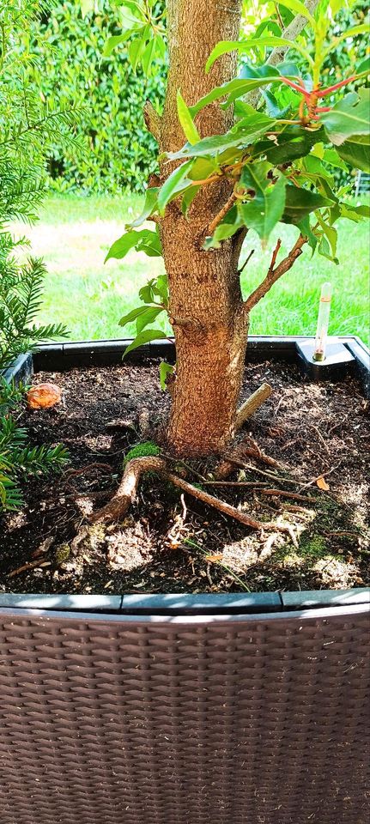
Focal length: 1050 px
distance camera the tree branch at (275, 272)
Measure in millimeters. It's about 1120mm away.
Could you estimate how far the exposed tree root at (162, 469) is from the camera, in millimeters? 1199mm from the camera.
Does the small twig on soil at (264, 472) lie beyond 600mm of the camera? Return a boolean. True
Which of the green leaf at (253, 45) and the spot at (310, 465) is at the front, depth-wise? That would be the green leaf at (253, 45).
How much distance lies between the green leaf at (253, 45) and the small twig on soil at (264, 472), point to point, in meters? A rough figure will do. Just about 0.49m.
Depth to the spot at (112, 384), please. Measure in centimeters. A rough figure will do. Depth: 147cm.
